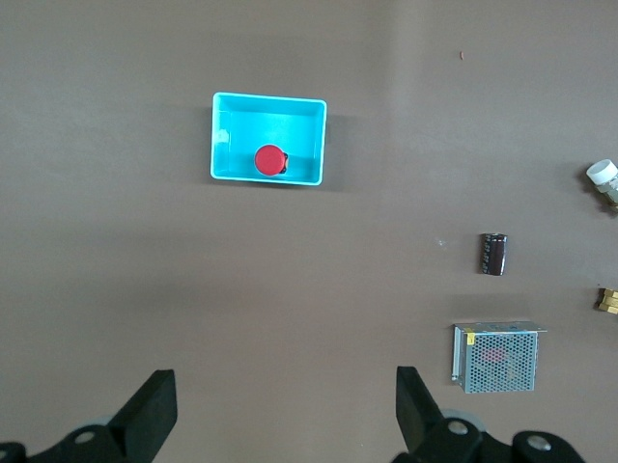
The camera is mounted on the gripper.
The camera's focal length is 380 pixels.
What's the range from the camera to the spot at pixel column 575, row 294?
A: 38 in
B: 23 in
C: 14 in

B

What distance is the spot at pixel column 195, row 52 from the camera at?
A: 12 in
B: 21 in

B

Find the depth of the spot at pixel column 284, row 84.
A: 5 in
B: 21 in
C: 10 in

B

